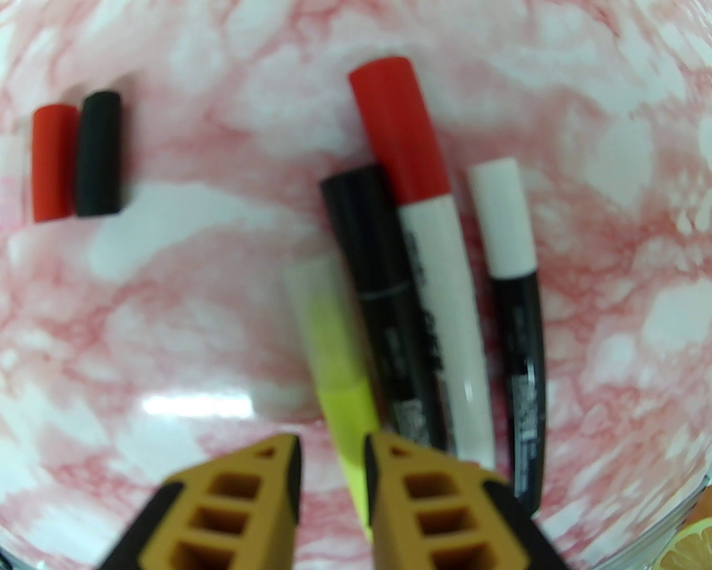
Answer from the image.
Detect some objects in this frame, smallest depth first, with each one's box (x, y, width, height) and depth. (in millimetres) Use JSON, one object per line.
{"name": "red marker cap", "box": [31, 104, 48, 118], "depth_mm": 83}
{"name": "red marker cap", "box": [349, 57, 102, 148], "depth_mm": 85}
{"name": "white marker with red cap", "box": [350, 57, 145, 412], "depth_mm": 86}
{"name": "black marker cap", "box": [75, 91, 47, 126], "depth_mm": 87}
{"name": "black marker", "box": [320, 165, 128, 285], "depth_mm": 89}
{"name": "black marker", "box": [468, 158, 78, 357], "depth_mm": 89}
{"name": "black marker cap", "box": [320, 165, 92, 128], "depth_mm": 90}
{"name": "yellow highlighter", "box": [285, 254, 95, 286], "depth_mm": 103}

